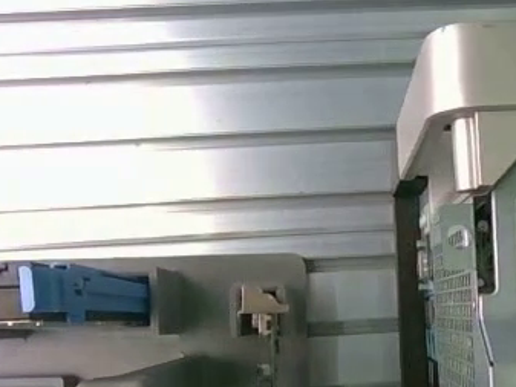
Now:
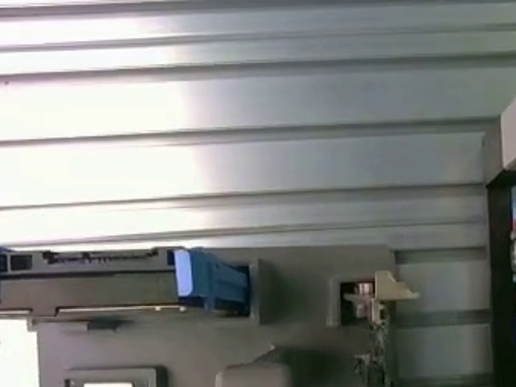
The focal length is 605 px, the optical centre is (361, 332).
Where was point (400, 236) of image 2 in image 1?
[317, 244]
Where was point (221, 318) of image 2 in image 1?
[121, 328]
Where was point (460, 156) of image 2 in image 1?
[371, 165]
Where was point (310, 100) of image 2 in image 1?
[220, 109]
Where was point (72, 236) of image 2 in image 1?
out of view
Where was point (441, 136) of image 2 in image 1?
[352, 145]
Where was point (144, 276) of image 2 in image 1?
out of view
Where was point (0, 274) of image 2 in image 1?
out of view
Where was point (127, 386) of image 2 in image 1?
out of view
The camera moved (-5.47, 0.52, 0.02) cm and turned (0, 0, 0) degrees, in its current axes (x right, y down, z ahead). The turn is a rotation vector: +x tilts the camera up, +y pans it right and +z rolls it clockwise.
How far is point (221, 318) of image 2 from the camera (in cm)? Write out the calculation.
Same point in image 1: (121, 328)
Lens distortion: small
Corrected for the turn = (121, 328) rotated by (0, 0, 0) degrees = (121, 328)
Disparity in x = 121 - 221 = -100 px
Pixels from centre = 121 - 361 = -240 px
Depth = (focal length * move right - pixels from centre * move ahead) / disparity = (605 * (-5.47) - (-240) * 0.02) / (-100) = (-3309.35 - (-4.8)) / (-100) = -3304.55 / (-100) = 33.0 cm
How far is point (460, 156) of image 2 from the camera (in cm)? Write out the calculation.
Same point in image 1: (371, 165)
Lens distortion: small
Corrected for the turn = (371, 165) rotated by (0, 0, 0) degrees = (371, 165)
Disparity in x = 371 - 460 = -89 px
Pixels from centre = 371 - 361 = 10 px
Depth = (focal length * move right - pixels from centre * move ahead) / disparity = (605 * (-5.47) - 10 * 0.02) / (-89) = (-3309.35 - 0.2) / (-89) = -3309.55 / (-89) = 37.2 cm
